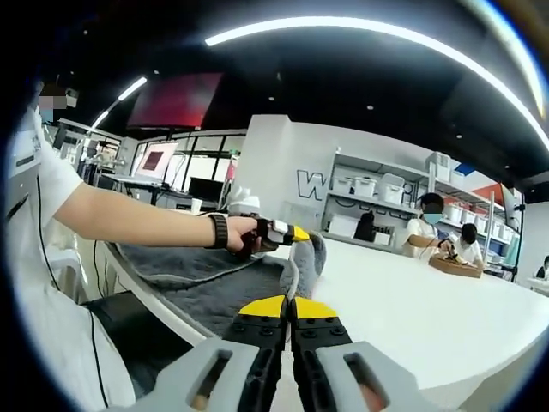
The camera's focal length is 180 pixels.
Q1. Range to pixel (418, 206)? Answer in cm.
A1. I'd estimate 229.5 cm.

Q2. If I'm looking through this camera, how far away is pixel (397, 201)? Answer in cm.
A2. Approximately 205.2 cm.

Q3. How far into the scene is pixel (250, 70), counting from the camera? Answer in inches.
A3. The depth is 79.1 in.

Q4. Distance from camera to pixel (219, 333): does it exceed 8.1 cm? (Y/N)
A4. Y

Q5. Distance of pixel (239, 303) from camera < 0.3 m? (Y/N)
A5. Y

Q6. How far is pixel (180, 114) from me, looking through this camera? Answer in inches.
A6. That's 27.7 in.

